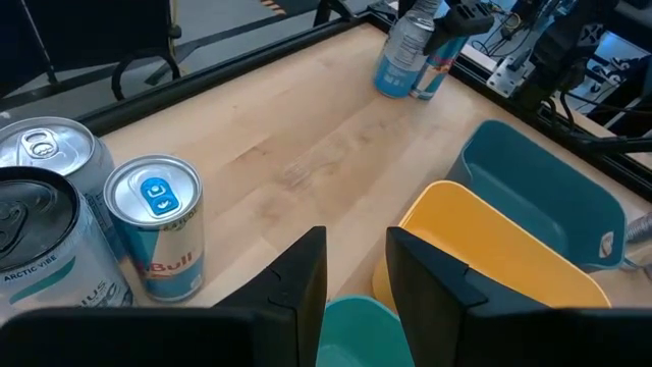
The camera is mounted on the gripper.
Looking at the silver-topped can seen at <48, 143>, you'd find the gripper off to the right in this shot.
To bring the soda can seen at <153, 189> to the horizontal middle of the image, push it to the right.
